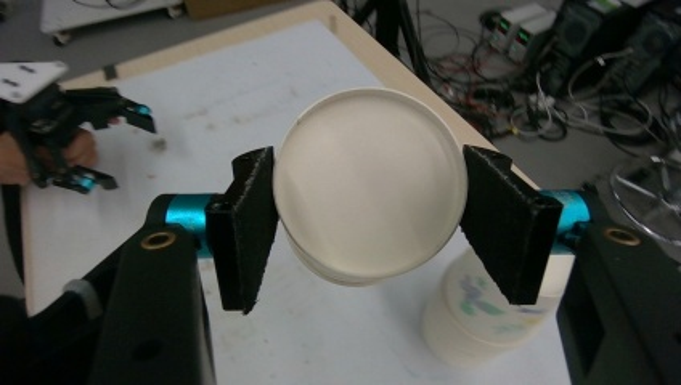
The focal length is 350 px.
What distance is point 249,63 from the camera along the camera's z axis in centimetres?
58.5

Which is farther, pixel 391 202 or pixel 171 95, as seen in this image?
pixel 171 95

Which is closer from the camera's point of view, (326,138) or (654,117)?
(326,138)

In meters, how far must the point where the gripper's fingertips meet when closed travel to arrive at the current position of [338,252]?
0.020

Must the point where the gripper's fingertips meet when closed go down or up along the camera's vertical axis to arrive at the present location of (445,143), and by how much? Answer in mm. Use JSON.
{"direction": "up", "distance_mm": 21}

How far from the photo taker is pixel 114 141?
1.616 ft

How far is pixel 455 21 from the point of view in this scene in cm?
180.8

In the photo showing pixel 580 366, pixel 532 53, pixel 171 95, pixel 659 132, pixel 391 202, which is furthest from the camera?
pixel 532 53

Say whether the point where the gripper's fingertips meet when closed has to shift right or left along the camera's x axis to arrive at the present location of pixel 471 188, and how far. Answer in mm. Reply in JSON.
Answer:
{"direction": "right", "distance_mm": 30}

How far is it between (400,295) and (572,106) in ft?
4.654

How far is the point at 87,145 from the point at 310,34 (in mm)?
401

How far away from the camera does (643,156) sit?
113.8cm

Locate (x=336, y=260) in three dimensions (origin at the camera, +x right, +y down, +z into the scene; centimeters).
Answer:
(-0.1, 1.9, 9.7)

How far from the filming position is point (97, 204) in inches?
17.04

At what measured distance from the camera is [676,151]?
1.106 metres

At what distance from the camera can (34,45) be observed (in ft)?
5.385

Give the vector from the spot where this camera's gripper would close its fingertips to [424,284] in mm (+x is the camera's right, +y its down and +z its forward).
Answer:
(79, 90, 249)

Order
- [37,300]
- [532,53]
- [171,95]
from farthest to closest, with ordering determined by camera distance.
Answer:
[532,53] → [171,95] → [37,300]

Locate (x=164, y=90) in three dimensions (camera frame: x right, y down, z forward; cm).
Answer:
(-27.8, -16.1, 55.2)

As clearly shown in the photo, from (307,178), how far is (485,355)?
24.3 centimetres

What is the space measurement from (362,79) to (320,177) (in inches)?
19.17

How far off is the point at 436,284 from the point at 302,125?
304mm

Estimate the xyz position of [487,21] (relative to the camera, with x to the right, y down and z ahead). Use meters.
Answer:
(0.727, -0.842, 1.710)

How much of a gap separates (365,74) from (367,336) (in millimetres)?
398

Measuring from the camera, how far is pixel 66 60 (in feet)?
5.240

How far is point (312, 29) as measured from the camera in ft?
2.089

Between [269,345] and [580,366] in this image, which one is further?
[269,345]
